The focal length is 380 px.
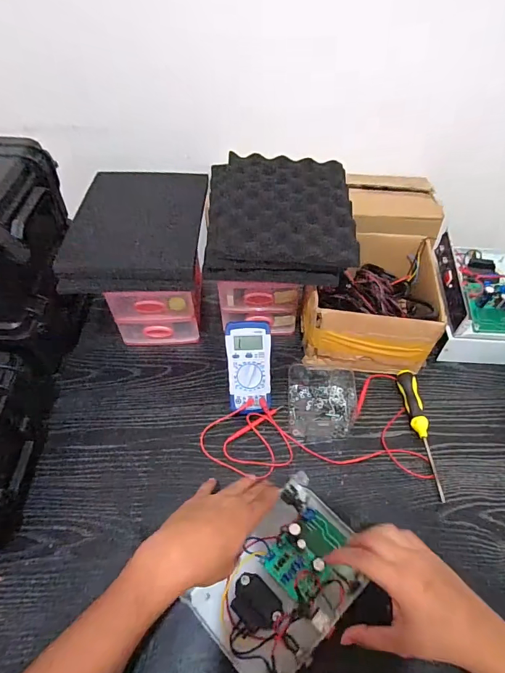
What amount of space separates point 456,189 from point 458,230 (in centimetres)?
11.1

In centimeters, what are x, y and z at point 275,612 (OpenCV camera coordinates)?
(2.7, 32.1, 40.2)

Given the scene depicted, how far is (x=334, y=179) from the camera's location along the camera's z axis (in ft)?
2.17

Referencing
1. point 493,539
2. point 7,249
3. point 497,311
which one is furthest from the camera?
point 497,311

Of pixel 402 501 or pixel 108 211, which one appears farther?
pixel 108 211

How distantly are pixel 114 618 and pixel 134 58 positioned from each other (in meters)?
1.58

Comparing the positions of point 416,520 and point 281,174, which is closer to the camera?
point 416,520

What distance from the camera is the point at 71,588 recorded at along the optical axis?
17.84 inches

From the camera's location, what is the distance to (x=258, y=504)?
1.358ft

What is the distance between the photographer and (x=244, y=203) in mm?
596

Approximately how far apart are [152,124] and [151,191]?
2.980 feet

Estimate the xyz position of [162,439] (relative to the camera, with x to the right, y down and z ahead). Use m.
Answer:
(-0.136, 0.159, 0.576)

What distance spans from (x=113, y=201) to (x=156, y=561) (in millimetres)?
551

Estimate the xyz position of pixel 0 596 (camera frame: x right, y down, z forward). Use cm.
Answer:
(-30.3, 31.5, 44.6)

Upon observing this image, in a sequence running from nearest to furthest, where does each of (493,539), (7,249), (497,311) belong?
(493,539), (7,249), (497,311)

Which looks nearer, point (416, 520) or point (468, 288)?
point (416, 520)

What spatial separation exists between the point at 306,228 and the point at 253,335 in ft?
0.56

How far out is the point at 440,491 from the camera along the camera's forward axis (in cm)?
50.1

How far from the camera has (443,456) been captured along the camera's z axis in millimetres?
532

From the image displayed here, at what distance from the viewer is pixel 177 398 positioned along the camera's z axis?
0.62m

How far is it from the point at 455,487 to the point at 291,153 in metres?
1.21

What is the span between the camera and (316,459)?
0.55 m

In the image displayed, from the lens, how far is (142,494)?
1.684 ft
